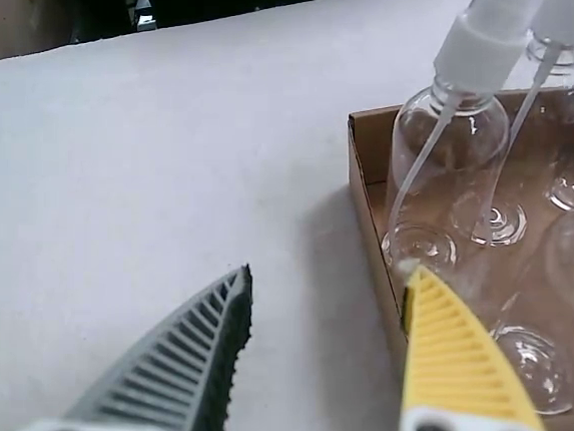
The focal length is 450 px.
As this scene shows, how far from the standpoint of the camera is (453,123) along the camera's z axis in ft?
0.561

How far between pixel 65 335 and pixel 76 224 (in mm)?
72

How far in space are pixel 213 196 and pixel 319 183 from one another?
64mm

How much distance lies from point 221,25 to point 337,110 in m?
0.159

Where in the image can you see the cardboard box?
(368, 192)

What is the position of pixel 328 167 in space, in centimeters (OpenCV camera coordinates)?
(2.5, -2.9, 27.9)

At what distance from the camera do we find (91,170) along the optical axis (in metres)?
0.298

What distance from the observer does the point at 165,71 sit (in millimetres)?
363

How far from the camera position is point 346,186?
26.8cm

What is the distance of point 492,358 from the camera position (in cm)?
9.8

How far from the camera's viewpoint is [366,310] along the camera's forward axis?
217 mm

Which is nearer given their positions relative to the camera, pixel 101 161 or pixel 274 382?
pixel 274 382

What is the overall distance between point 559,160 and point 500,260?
78 millimetres

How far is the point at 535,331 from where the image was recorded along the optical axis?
0.202m

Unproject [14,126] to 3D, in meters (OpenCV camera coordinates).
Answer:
(-0.203, -0.066, 0.336)

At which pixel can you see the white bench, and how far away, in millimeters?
[163,147], 305 millimeters

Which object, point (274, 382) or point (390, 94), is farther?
point (390, 94)

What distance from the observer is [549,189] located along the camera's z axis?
0.818 ft

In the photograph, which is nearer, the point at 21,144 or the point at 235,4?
the point at 21,144
